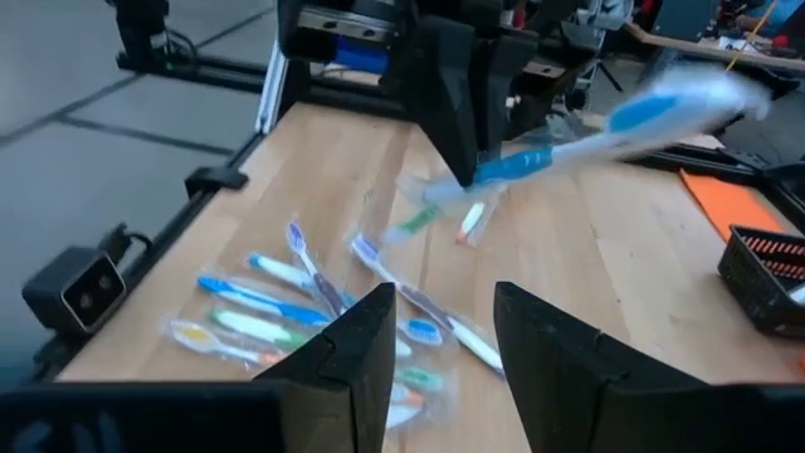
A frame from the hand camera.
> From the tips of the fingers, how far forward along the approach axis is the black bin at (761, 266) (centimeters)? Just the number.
24.2
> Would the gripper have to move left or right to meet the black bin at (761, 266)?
right
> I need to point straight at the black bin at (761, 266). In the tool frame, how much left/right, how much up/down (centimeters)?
right: 32.1, then down: 10.9
